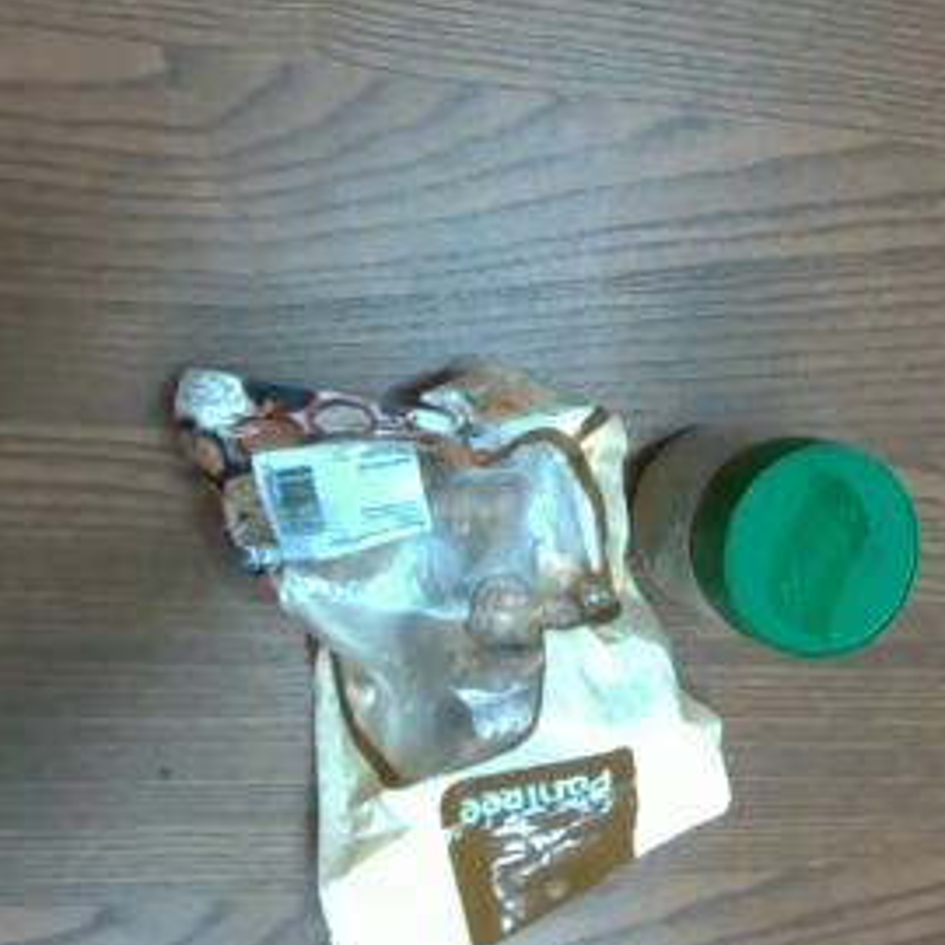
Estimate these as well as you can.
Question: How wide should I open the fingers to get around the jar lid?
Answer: 7.1 centimeters

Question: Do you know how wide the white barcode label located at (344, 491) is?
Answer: 3.4 centimeters

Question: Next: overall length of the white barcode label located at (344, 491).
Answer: 4.8 centimeters

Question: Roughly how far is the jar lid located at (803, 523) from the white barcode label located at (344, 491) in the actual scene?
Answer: 13.9 centimeters

